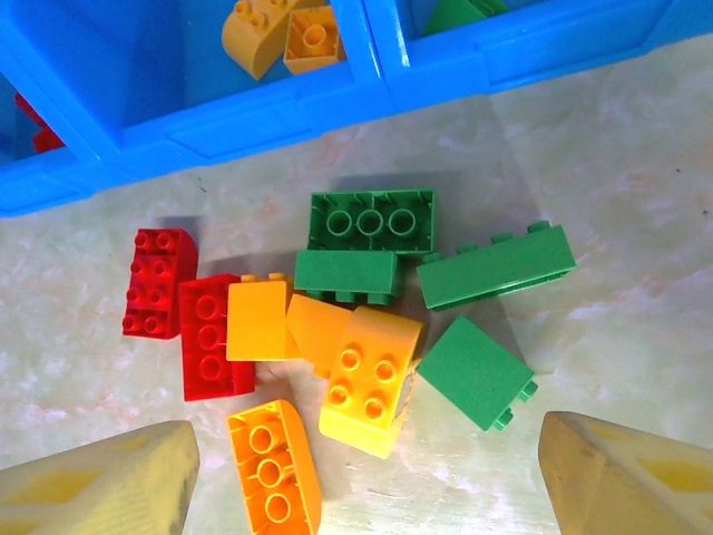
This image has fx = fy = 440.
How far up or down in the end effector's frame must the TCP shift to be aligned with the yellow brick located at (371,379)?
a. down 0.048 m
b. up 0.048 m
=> a.
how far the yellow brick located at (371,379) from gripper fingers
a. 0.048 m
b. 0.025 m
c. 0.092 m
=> c.
